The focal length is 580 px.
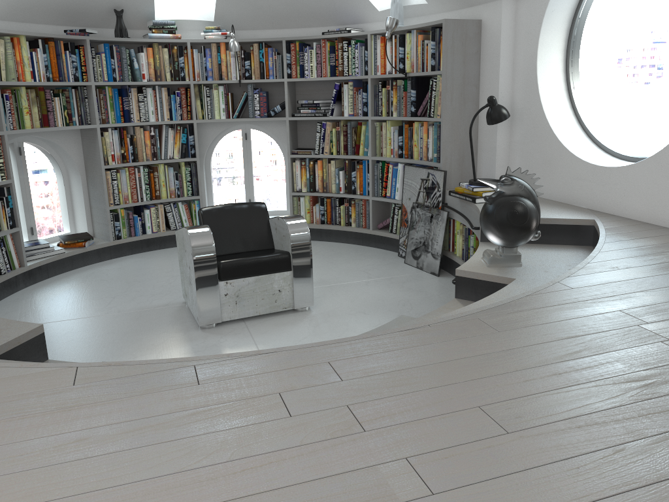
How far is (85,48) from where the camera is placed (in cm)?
517

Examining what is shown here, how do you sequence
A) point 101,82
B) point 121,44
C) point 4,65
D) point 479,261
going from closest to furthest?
point 479,261, point 4,65, point 101,82, point 121,44

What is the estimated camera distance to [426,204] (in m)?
5.02

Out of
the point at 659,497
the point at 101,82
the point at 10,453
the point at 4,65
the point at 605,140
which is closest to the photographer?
the point at 659,497

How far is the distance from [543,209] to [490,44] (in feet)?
4.91

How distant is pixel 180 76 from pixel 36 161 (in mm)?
20577

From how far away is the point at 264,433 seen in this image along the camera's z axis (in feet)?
4.65

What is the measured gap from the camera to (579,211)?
387 cm

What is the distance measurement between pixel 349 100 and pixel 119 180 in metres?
2.36

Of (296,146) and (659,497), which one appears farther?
(296,146)

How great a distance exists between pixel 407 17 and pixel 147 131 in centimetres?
272

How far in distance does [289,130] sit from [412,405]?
4.68 metres

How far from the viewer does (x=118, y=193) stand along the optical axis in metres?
5.58

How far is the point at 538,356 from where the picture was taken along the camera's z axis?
5.86 feet

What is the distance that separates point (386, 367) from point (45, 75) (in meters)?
4.47

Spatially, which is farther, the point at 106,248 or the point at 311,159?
the point at 311,159

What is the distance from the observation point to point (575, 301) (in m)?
2.24

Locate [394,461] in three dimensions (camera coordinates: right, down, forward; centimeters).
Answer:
(13, 51, 129)

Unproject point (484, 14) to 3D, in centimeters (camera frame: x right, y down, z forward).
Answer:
(120, -176, 465)

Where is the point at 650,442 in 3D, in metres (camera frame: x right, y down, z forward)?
(0.73, 0.48, 1.34)

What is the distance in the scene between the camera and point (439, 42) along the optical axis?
4.74 m

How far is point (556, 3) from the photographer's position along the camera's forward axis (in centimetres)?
415

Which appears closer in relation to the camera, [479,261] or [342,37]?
[479,261]
